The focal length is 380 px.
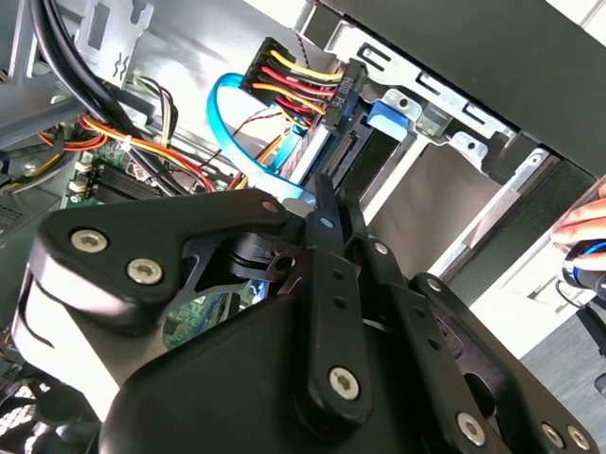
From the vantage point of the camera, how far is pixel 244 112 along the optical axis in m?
0.310

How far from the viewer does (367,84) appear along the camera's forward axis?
0.488 feet

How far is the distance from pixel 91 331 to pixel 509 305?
0.434 m

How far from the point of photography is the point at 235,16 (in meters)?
0.276

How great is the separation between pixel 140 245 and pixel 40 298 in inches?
0.81

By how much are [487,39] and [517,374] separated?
107 mm

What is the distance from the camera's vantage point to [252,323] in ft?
0.252

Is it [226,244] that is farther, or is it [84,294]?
[226,244]

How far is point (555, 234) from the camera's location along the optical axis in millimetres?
358

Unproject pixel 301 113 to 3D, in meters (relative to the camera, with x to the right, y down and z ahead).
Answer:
(0.000, -0.061, 0.207)

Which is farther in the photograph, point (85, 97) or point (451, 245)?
point (85, 97)

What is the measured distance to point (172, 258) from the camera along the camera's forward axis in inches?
3.03

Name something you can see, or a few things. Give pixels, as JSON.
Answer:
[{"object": "light blue data cable", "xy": [215, 113]}]

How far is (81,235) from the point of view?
0.235 ft

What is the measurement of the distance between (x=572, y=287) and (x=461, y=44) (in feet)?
1.206

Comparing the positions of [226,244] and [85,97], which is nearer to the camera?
[226,244]

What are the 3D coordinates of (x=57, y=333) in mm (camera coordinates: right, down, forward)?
(-47, 21, 71)

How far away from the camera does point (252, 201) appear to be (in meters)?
0.110
